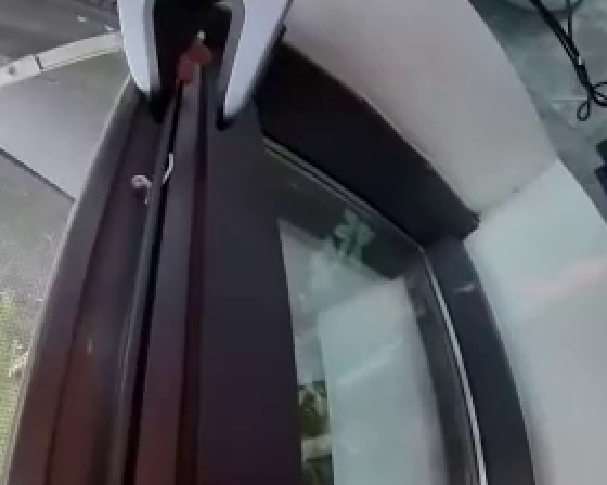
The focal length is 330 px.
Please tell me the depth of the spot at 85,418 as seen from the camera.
About 0.077 m.

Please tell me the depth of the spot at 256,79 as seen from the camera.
About 0.213 m.

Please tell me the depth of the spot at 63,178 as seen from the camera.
About 0.487 m.

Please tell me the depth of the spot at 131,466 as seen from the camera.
About 0.077 m.

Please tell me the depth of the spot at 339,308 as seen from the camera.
About 0.921 m.

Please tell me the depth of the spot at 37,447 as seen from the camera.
About 0.063 m.

